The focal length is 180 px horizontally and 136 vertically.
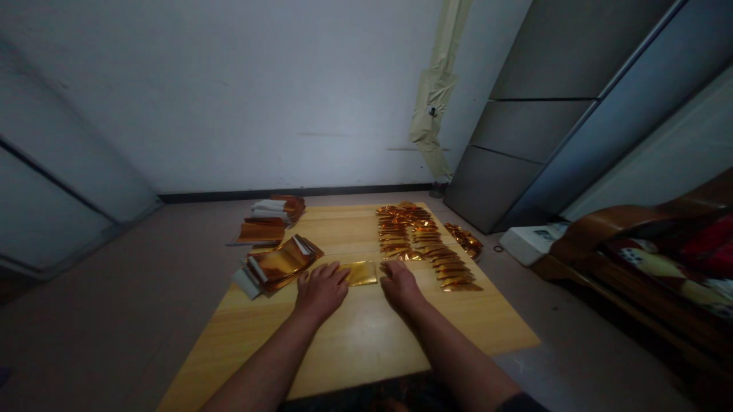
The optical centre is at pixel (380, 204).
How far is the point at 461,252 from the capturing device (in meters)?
0.528

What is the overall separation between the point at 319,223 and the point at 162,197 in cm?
198.3

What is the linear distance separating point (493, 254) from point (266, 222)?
52.06 inches

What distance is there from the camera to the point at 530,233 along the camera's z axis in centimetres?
114.5

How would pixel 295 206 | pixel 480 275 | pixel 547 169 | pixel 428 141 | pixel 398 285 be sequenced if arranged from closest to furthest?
pixel 398 285 → pixel 480 275 → pixel 295 206 → pixel 547 169 → pixel 428 141

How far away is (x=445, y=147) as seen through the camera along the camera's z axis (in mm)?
1712

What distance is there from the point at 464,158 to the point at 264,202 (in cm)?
139.6

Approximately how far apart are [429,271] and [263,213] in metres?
0.530

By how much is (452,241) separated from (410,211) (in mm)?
205

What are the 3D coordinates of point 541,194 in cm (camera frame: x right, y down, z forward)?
(100.3, -7.9, 112.4)

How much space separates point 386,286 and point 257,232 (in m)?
0.443

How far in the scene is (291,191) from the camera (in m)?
1.935

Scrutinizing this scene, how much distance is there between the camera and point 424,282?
434mm

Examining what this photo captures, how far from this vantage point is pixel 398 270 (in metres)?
0.390

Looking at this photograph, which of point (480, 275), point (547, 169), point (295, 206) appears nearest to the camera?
point (480, 275)

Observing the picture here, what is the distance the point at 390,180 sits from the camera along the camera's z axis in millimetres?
1793

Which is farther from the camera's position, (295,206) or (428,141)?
(428,141)

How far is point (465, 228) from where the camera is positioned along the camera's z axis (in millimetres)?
1478

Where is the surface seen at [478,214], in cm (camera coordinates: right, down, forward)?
(74.8, 10.6, 137.3)

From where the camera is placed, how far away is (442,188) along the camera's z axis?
193.7cm

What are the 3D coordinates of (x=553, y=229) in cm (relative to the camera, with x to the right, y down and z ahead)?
(112.7, 22.8, 117.6)

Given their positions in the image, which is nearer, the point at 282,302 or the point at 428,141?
the point at 282,302
